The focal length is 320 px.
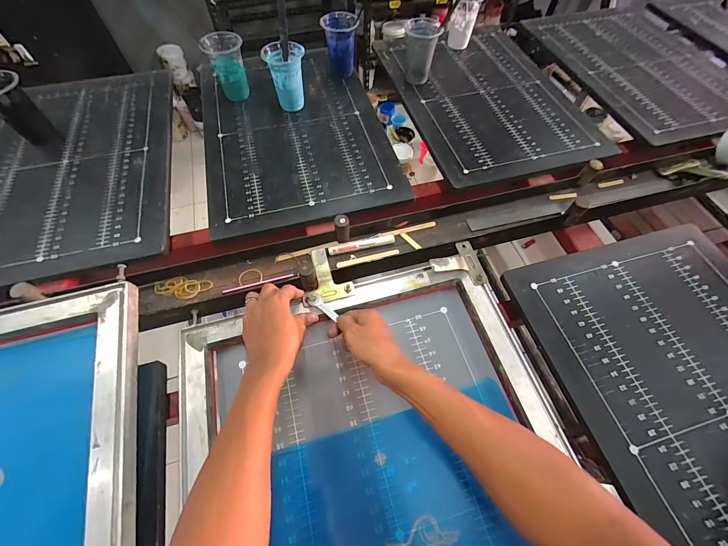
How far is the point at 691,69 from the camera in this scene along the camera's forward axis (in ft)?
3.145

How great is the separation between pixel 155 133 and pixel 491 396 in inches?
34.21

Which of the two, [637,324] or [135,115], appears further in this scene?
[135,115]

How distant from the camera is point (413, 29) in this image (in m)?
0.762

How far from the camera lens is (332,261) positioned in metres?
0.553

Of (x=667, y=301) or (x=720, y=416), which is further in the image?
(x=667, y=301)

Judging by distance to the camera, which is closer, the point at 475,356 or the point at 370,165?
the point at 475,356

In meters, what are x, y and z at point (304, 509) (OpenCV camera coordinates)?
(-0.072, 0.286, 0.383)

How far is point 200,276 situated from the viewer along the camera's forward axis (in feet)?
1.759

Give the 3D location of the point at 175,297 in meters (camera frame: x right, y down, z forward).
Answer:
(-0.307, 0.040, 0.519)

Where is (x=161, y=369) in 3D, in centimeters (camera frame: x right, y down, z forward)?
(-30.1, 14.3, 47.3)

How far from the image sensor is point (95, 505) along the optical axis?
1.085 feet

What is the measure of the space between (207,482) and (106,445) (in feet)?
0.562

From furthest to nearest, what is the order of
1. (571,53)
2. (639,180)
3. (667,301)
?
(571,53) > (639,180) > (667,301)

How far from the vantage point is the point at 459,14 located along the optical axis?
86.8 centimetres

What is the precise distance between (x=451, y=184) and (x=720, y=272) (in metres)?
0.487

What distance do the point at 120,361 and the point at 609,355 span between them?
2.230 feet

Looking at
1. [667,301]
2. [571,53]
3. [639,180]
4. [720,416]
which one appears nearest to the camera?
[720,416]

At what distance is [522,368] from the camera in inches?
17.40

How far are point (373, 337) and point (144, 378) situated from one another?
33.1cm

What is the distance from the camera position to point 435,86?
834 millimetres

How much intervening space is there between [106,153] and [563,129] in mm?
1047

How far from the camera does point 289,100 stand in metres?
0.737
